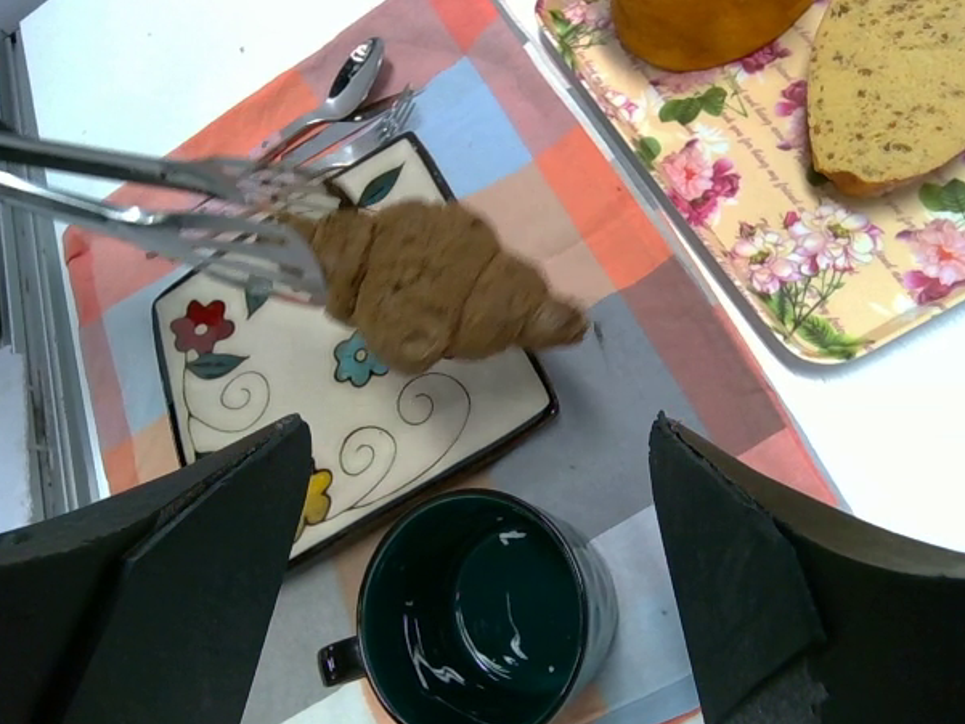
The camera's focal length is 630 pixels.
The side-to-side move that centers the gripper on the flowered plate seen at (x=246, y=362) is 15.4 cm left.
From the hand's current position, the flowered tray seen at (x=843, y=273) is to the right.
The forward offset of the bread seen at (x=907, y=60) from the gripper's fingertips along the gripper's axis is 21.4 cm.
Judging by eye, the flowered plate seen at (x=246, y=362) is 38.4 cm from the camera.
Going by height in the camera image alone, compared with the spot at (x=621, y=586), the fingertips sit higher.
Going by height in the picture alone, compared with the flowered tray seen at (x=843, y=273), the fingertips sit lower.
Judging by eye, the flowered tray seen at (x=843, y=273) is 29.2 cm from the camera.
